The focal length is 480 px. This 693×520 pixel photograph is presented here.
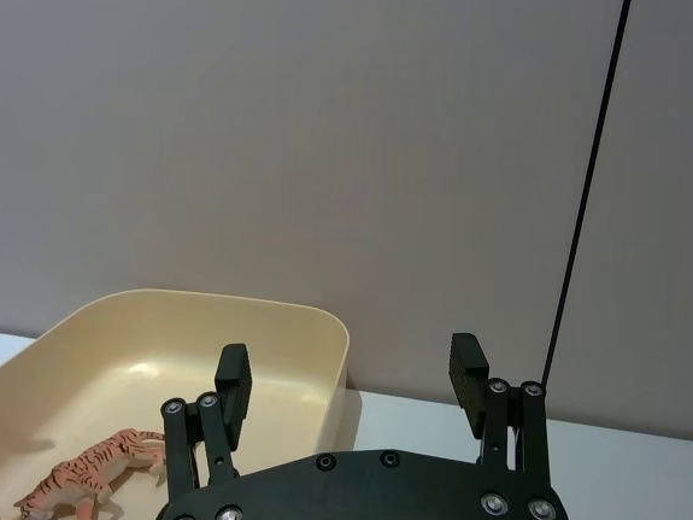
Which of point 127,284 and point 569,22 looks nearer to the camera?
point 569,22

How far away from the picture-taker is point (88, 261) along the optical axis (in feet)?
1.442

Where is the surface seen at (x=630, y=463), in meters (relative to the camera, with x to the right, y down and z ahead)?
(0.218, 0.156, 0.366)

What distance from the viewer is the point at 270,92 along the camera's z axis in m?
0.322

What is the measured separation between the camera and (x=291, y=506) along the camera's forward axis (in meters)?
0.107

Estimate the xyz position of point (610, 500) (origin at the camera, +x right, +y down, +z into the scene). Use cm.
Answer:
(18.9, 17.2, 34.3)

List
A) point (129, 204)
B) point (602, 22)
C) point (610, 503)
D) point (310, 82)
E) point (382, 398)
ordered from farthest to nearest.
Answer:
point (382, 398) → point (129, 204) → point (610, 503) → point (310, 82) → point (602, 22)

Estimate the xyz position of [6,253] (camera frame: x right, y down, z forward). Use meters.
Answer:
(-0.335, -0.006, 0.458)

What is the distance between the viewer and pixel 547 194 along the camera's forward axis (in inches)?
12.37

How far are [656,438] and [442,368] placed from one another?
0.577 feet

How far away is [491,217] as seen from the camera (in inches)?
13.02

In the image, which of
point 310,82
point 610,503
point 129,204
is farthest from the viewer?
point 129,204

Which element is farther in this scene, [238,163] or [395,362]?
[395,362]

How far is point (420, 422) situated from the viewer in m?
0.403

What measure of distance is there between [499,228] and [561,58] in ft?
0.372

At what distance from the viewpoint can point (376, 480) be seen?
0.367 feet

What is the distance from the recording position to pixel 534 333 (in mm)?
371

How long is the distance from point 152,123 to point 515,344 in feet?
1.080

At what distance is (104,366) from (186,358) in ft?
0.236

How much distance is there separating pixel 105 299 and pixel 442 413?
12.33 inches

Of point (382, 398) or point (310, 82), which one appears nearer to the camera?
point (310, 82)

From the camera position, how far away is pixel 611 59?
0.270 m

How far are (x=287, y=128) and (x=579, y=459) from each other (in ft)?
1.097
